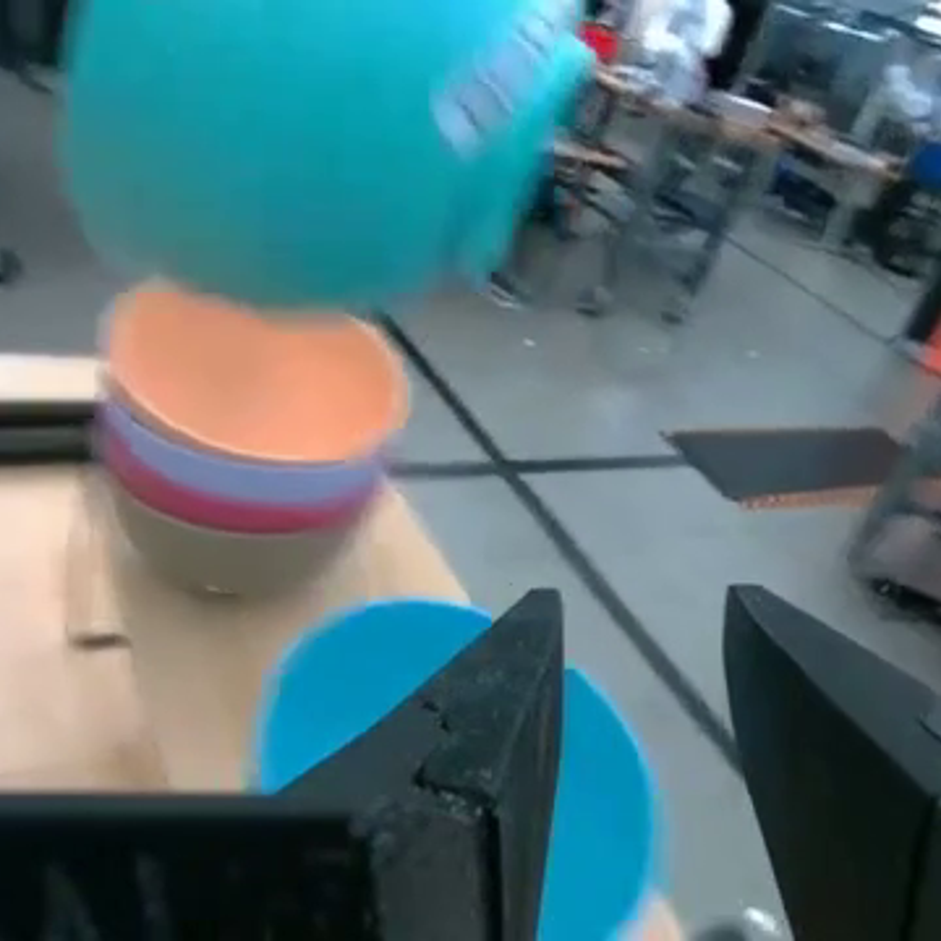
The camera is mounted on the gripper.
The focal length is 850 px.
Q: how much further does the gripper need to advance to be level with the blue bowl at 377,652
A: 19.1 centimetres
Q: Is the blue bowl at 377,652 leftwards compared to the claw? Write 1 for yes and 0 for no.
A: 1
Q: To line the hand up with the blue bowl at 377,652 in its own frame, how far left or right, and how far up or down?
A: 8.0 centimetres left / 12.5 centimetres down
